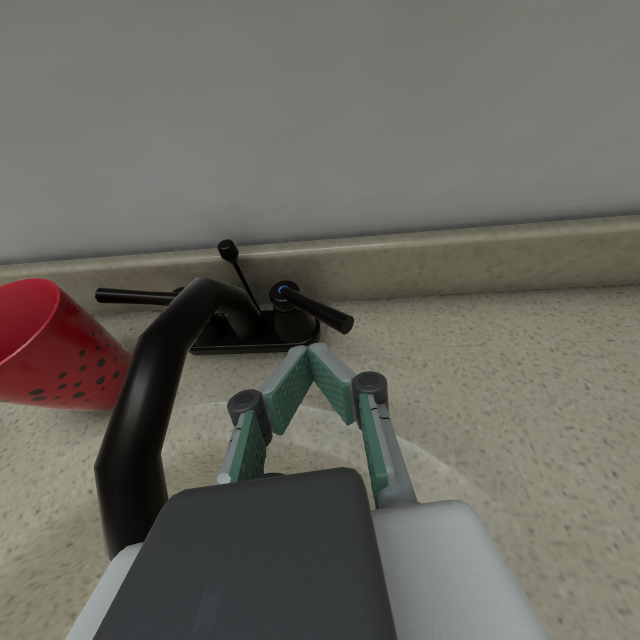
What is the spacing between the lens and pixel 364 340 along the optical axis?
0.281m

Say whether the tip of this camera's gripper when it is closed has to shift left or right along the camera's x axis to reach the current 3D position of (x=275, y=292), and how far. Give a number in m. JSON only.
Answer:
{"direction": "left", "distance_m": 0.036}

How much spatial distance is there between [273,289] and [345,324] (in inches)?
3.29

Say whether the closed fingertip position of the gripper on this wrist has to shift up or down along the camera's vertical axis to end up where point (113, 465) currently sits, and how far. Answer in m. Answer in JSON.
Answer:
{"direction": "down", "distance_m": 0.034}

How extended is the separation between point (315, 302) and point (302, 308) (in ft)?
0.045

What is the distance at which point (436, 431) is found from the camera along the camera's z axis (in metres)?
0.221

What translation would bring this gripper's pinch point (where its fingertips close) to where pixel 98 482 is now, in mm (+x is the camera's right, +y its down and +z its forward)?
(-92, 42, -46)

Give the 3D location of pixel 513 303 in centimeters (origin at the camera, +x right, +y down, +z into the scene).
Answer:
(22.5, -1.9, 28.7)

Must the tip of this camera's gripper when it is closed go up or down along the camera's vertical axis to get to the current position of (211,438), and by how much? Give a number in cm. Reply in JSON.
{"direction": "down", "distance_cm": 8.7}

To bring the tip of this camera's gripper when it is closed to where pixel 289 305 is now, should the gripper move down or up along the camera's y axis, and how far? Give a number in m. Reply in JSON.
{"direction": "up", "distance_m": 0.043}

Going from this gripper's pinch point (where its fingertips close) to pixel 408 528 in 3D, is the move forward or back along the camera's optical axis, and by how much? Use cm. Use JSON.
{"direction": "back", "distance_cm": 10.8}

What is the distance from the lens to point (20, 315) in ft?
0.746

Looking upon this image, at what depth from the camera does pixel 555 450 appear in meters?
0.204

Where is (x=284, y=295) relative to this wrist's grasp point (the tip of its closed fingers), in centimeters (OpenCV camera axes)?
(-2.7, -5.2, 6.9)

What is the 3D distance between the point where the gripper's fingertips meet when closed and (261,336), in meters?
0.136

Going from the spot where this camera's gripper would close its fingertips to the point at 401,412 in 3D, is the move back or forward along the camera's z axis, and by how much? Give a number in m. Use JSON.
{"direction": "forward", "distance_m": 0.078}

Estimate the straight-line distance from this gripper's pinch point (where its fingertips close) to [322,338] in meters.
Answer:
0.133

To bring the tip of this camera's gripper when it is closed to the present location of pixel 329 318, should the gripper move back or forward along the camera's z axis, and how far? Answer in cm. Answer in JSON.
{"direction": "forward", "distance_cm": 3.7}

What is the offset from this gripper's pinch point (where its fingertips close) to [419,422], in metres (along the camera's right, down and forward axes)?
(0.097, 0.064, 0.071)
